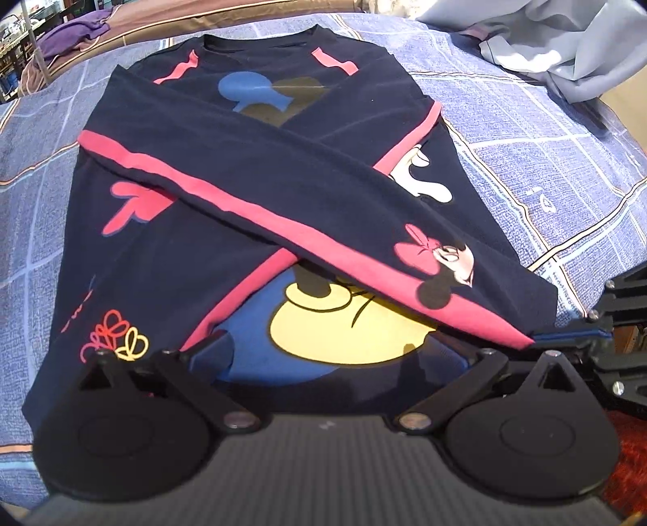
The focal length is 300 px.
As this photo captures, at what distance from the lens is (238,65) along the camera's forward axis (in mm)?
312

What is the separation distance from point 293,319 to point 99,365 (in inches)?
4.53

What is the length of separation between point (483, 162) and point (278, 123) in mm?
219

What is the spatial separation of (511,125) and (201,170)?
403mm

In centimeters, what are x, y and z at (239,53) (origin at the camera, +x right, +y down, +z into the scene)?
(-12.2, -28.4, 33.1)

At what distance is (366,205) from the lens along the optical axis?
22.4 cm

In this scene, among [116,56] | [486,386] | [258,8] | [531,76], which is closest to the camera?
[486,386]

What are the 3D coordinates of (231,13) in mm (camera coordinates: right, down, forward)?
(-290, -737, 639)

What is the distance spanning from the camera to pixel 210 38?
32.2cm

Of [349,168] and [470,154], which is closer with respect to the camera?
[349,168]

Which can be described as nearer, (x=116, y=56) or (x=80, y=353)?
(x=80, y=353)

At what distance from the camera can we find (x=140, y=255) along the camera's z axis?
176 millimetres

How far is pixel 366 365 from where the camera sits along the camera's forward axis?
0.541ft

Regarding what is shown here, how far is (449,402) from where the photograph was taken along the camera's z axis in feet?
0.21

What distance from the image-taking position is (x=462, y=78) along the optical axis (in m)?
0.39

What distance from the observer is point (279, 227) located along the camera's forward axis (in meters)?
0.20

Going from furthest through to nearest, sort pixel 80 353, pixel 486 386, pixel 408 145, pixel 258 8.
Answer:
1. pixel 258 8
2. pixel 408 145
3. pixel 80 353
4. pixel 486 386

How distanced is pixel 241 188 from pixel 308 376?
140mm

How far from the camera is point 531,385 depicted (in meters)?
0.07

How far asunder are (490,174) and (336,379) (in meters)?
0.26

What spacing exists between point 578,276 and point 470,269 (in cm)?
15.1

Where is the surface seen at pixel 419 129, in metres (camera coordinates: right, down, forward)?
(0.096, -0.136, 0.284)
